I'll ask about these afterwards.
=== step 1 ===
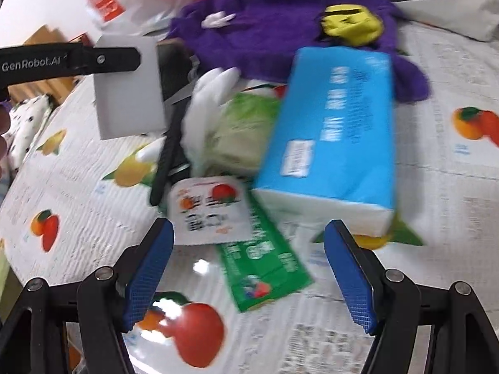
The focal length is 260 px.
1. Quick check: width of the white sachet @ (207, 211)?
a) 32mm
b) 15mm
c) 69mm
c
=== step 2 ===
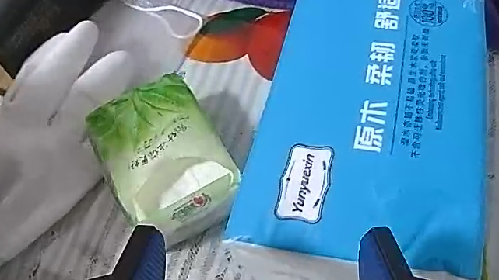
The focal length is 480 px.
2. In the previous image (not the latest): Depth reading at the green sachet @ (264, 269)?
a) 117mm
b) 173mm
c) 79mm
b
